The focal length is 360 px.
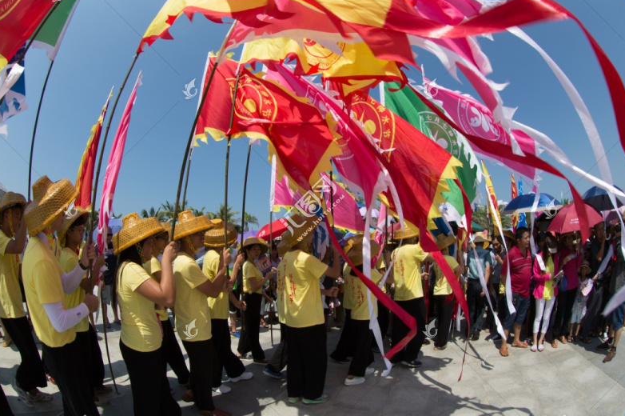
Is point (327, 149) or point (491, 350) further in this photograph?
point (491, 350)

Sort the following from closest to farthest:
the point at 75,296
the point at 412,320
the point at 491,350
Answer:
the point at 412,320, the point at 75,296, the point at 491,350

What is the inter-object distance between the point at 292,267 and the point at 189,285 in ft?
3.40

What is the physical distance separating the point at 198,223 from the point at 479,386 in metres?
3.68

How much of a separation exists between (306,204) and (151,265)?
2032mm

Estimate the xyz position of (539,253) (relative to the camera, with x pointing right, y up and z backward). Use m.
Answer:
(3.42, -0.68, -5.44)

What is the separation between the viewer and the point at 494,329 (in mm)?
6036

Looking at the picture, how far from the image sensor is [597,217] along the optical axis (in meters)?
5.27

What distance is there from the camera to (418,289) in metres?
4.93

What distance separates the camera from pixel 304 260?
145 inches

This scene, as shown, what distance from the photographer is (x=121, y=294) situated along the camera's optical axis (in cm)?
280

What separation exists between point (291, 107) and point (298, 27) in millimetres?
1453

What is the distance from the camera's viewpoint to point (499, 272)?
6.27 metres

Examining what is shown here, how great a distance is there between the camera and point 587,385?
4146 mm

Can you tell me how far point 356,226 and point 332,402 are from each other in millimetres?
2472

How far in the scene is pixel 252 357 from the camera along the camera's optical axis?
17.2 ft

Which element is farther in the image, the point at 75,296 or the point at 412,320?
the point at 75,296

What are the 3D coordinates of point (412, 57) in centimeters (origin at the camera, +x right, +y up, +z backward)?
(65, 98, -235)

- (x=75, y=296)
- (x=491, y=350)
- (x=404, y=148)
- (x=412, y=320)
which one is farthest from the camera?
(x=491, y=350)

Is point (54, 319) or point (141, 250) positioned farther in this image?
point (141, 250)

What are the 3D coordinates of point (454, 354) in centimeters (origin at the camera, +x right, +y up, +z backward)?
(207, -213, -527)

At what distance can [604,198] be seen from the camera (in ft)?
19.6

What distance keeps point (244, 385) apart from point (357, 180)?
2.81 m
